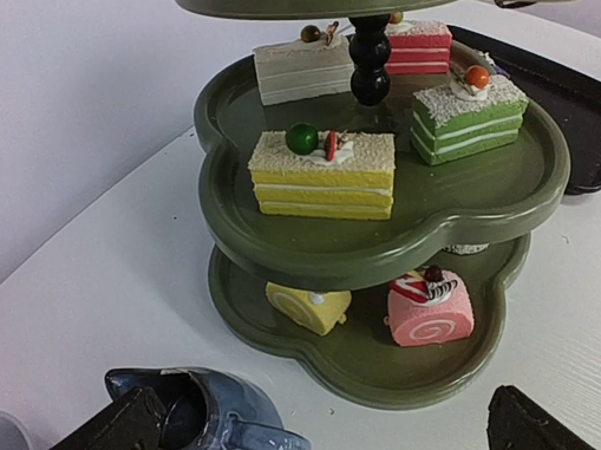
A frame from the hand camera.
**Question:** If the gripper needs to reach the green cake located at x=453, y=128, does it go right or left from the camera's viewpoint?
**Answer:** right

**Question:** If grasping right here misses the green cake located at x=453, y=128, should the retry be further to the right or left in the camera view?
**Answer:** right

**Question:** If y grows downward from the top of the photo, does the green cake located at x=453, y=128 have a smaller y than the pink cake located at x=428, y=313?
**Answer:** yes

